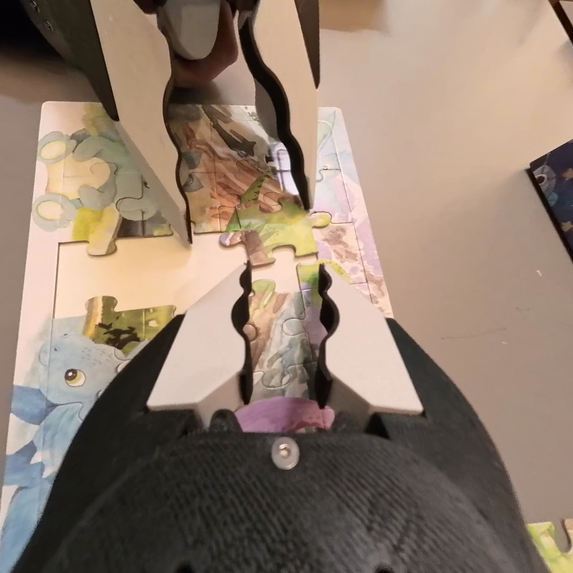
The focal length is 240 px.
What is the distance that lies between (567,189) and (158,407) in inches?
12.23

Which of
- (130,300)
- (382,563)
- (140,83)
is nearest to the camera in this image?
(382,563)

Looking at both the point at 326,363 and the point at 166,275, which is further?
the point at 166,275

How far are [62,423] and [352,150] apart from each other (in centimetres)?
25.5

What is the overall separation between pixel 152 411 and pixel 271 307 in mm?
96

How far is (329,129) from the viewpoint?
19.6 cm

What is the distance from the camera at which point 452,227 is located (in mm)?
188

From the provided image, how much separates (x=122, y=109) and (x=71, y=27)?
26 mm

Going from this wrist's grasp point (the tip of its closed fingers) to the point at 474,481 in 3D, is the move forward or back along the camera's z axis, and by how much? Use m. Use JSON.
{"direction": "back", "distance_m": 0.103}

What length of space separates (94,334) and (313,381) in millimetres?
127

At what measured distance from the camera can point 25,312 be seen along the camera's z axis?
0.132 metres

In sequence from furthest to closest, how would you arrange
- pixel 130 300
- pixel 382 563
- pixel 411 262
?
pixel 411 262 → pixel 130 300 → pixel 382 563

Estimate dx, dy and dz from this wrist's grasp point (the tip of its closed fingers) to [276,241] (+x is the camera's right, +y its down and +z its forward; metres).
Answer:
(-0.007, -0.016, 0.011)

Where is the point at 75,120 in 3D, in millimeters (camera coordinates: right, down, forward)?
(-145, -114, 165)

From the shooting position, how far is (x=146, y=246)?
151 mm

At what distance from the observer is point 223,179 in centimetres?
17.0

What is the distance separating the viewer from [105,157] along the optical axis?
0.530ft

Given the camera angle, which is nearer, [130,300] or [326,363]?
[326,363]

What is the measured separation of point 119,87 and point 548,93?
38.6 centimetres

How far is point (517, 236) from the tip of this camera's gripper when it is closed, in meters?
0.193

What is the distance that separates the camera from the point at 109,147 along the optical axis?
0.538 ft

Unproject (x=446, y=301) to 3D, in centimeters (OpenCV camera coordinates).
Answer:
(11.4, 1.1, 17.1)

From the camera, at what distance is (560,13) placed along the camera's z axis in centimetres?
29.5

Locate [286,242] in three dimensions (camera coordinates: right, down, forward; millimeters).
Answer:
(0, -30, 165)

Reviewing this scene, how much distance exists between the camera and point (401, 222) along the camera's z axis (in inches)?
7.20

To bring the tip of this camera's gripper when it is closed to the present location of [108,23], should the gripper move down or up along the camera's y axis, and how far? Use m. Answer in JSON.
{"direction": "up", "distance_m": 0.086}

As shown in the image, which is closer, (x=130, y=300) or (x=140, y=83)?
(x=140, y=83)
